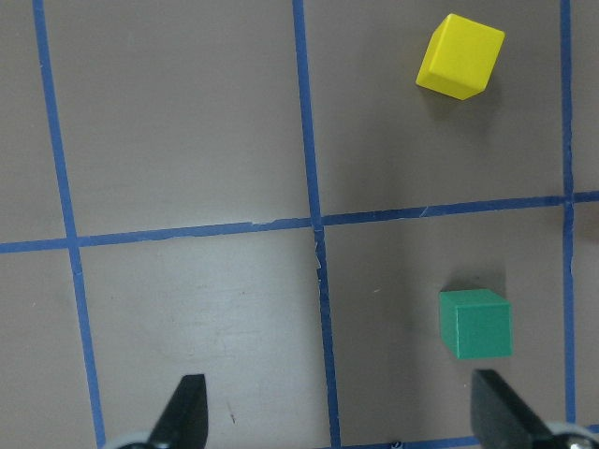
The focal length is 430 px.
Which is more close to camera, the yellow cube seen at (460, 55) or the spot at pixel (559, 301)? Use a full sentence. From the camera's viewpoint, the closer of the yellow cube seen at (460, 55) and the spot at pixel (559, 301) is the yellow cube seen at (460, 55).
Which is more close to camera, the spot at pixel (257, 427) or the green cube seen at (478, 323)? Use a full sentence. From the camera's viewpoint, the closer of the spot at pixel (257, 427) and the green cube seen at (478, 323) is the green cube seen at (478, 323).
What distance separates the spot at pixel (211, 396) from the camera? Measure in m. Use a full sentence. The spot at pixel (211, 396) lies at roughly 0.438 meters from the camera.
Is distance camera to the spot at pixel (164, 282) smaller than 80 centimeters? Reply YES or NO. YES
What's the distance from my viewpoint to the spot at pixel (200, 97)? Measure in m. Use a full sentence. The depth of the spot at pixel (200, 97) is 0.405 meters.
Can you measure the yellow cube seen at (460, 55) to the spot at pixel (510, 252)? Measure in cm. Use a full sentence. The spot at pixel (510, 252) lies at a distance from the yellow cube seen at (460, 55) of about 19.1 centimeters.
